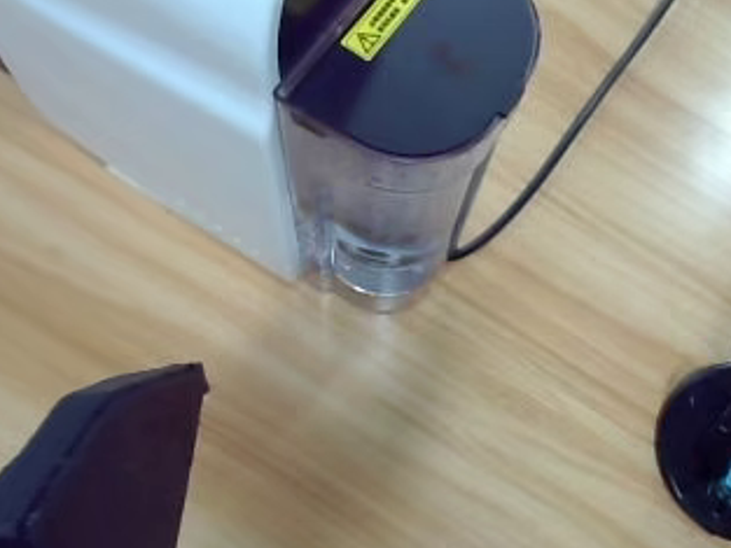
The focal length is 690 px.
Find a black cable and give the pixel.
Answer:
[610, 80]

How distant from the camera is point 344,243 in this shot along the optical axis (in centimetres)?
34.5

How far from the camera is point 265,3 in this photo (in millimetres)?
242

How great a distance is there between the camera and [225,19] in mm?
251

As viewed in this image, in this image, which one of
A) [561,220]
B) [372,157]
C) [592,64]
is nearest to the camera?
[372,157]

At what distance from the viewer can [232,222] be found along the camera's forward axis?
38.8 cm

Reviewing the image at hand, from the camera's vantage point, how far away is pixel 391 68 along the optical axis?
0.893 feet

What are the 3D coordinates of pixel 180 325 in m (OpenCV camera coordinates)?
(-0.102, 0.030, 0.406)

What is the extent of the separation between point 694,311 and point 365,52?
27.5 cm

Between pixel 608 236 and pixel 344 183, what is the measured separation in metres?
0.223

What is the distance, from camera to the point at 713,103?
19.11 inches

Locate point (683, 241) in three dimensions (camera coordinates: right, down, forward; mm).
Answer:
(207, -23, 442)

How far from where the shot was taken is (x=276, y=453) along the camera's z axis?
1.242ft

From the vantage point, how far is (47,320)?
15.89 inches

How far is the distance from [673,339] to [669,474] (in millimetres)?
88

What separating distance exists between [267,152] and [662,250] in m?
0.273

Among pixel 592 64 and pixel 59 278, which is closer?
pixel 59 278

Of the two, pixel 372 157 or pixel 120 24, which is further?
pixel 120 24
